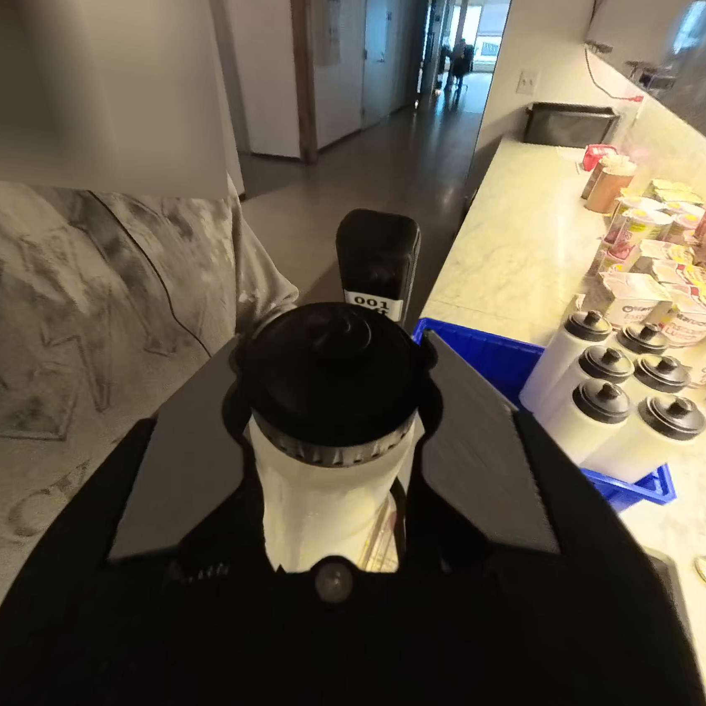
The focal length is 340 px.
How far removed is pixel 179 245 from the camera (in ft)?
0.932

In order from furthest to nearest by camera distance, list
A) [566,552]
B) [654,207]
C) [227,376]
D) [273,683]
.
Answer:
[654,207]
[227,376]
[566,552]
[273,683]

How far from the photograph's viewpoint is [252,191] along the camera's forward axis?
416.4cm

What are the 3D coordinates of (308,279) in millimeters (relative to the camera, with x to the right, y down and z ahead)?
(-368, -583, 2708)

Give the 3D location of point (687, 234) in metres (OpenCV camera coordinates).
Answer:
(0.776, -0.273, 0.837)

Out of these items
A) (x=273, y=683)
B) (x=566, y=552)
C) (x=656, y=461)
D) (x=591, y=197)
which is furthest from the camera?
(x=591, y=197)

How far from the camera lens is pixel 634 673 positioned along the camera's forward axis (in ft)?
0.151

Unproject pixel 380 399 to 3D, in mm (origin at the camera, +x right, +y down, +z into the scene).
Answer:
(9, 16, 111)

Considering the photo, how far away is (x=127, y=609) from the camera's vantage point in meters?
0.048

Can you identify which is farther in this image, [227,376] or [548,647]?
[227,376]

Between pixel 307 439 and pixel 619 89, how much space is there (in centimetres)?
321.6

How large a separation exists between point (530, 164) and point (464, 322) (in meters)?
1.639

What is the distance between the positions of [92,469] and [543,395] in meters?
0.670

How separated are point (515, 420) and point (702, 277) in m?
0.875

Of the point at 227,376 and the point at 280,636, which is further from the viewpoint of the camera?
the point at 227,376

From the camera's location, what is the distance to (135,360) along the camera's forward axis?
0.238m

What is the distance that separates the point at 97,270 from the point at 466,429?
255 millimetres

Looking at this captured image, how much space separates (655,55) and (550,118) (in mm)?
2022

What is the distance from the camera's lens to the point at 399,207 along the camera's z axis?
3.842m

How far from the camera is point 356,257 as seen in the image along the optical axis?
0.186m

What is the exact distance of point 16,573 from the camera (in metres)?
0.182

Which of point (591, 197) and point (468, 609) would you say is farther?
point (591, 197)

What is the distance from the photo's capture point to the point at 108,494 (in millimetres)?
65
